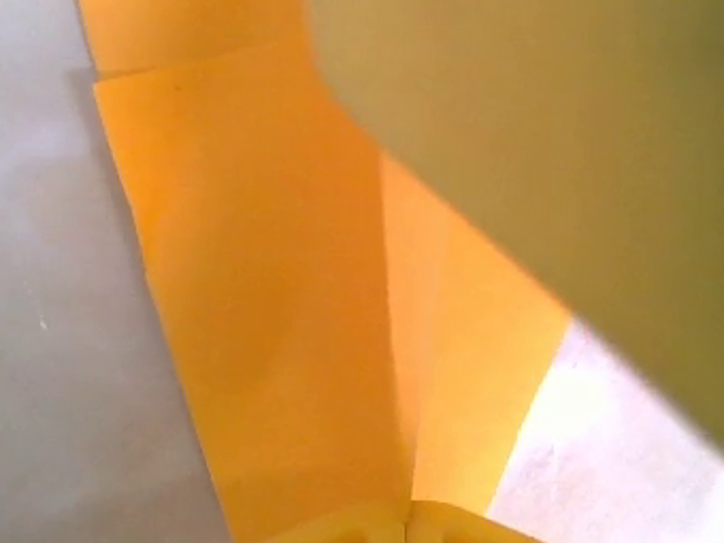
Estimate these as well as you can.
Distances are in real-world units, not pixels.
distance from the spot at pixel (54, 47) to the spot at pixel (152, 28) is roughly 11 mm
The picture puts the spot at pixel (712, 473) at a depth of 133 mm.
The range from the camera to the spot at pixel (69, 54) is 95 mm.
